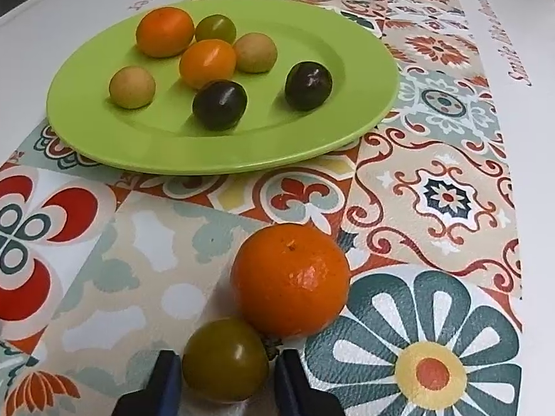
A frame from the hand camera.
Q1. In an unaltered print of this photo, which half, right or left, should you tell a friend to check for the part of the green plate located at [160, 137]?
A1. left

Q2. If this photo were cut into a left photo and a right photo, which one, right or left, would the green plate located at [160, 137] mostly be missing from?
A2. right

